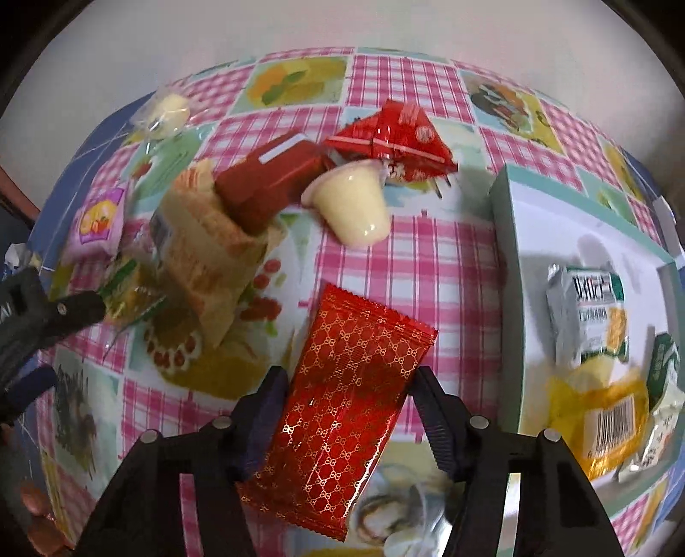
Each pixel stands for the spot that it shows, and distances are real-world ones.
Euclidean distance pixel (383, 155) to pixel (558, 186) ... 0.134 m
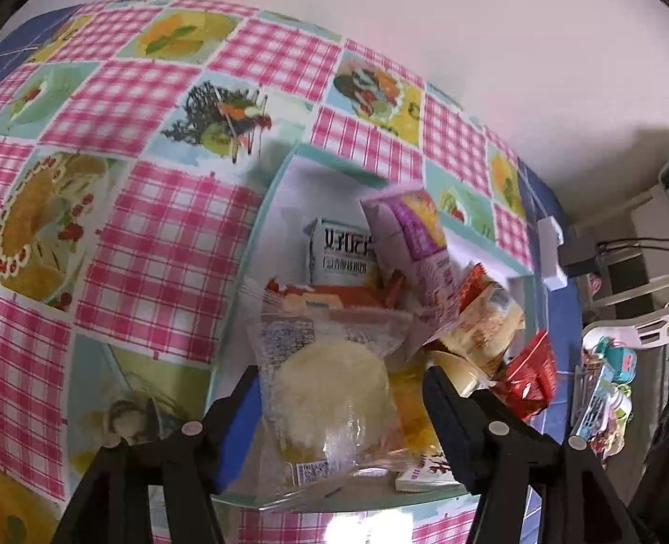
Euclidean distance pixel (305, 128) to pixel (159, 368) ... 0.221 m
